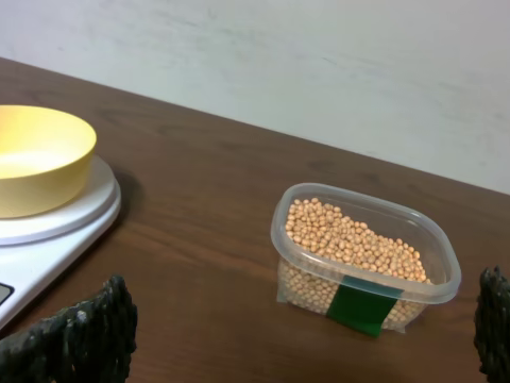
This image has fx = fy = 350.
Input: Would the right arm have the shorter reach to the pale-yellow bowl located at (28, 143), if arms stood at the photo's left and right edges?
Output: No
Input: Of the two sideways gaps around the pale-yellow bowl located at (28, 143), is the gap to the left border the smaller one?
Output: Yes
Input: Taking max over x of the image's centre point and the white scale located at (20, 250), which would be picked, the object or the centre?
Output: The centre
